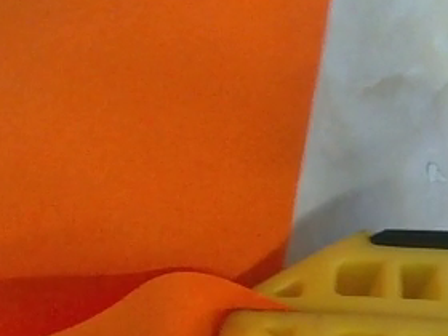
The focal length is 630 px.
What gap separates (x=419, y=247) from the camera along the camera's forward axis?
0.432 feet

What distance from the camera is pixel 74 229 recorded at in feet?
0.34

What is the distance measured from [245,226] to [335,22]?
5.1 centimetres

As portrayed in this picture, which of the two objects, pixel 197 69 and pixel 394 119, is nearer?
pixel 197 69

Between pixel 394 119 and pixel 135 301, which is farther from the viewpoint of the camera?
pixel 394 119

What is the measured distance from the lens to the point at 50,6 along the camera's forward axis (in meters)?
0.09

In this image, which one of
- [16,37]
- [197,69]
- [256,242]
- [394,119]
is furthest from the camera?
[394,119]

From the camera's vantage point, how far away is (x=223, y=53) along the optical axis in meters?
0.12

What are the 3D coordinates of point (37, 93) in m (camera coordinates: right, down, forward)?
(-0.027, -0.011, 0.093)

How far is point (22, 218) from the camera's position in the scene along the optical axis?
95 millimetres

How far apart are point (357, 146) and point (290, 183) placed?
29mm

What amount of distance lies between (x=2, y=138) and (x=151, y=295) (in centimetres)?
3.7

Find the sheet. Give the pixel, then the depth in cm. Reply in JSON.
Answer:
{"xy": [58, 50], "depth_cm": 9.4}

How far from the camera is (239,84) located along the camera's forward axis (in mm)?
124

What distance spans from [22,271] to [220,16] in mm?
56

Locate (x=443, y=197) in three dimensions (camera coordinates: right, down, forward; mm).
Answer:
(75, 10, 210)

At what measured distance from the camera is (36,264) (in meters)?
0.10

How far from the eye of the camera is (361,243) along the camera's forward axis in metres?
0.14
